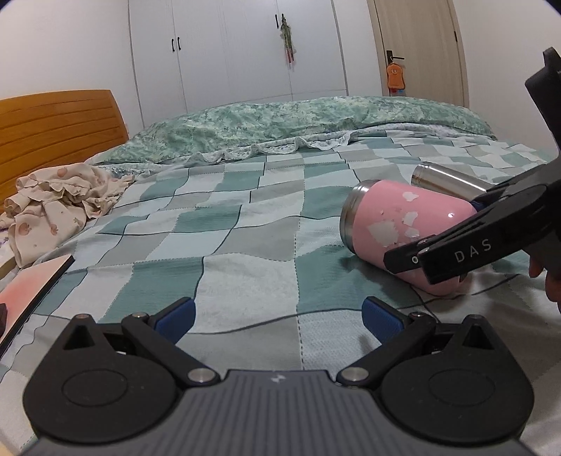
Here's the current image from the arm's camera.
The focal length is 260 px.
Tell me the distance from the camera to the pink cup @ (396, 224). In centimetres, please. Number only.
18.9

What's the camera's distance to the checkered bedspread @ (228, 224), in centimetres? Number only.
37.4

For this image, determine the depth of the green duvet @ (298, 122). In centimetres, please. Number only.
88.5

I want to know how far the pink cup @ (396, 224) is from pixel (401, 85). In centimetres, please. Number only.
209.6

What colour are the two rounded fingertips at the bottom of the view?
Black

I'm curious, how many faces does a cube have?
A cube has six faces.

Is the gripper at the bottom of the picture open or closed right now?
It is open

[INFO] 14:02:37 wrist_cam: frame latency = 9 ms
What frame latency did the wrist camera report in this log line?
The log line reports a frame latency of 9 ms.

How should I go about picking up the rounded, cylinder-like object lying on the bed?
Grip it gently around its sides and lift it steadily so it doesn't roll away.

